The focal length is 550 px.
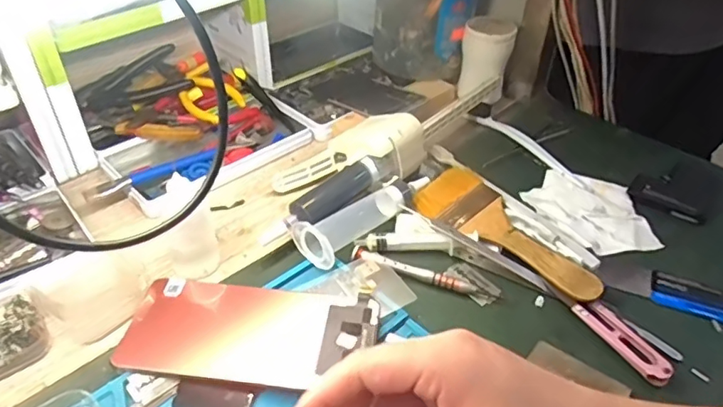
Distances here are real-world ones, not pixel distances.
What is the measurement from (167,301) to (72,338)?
0.064 metres

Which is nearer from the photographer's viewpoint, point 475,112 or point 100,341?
point 100,341

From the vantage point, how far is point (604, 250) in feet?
1.411

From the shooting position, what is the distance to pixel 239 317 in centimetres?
36.5

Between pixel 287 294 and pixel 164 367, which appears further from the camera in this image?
pixel 287 294

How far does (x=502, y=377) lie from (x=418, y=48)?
1.449ft

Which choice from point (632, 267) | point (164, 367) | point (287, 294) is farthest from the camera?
point (632, 267)

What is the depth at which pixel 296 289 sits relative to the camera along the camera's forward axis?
385 millimetres

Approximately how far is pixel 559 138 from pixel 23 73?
1.543ft

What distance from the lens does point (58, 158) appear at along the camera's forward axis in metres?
0.474

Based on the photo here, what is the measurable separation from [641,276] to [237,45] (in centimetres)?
44.3

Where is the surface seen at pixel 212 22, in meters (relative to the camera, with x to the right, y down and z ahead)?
(-0.163, -0.198, 0.602)

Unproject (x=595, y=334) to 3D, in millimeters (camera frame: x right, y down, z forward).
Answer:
(156, 87, 366)

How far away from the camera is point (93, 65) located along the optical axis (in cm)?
55.1

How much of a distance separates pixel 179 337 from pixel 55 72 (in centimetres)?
24.4

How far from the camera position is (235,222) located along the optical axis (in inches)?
17.96

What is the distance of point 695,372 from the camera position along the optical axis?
1.143ft

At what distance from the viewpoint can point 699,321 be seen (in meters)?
0.379

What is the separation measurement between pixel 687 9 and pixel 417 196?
35.0 cm

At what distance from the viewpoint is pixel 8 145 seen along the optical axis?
1.689 ft

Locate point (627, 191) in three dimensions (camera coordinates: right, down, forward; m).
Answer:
(0.230, -0.011, 0.478)

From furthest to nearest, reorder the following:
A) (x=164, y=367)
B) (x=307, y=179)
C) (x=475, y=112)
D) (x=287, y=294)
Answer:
(x=475, y=112)
(x=307, y=179)
(x=287, y=294)
(x=164, y=367)

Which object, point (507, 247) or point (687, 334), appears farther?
point (507, 247)
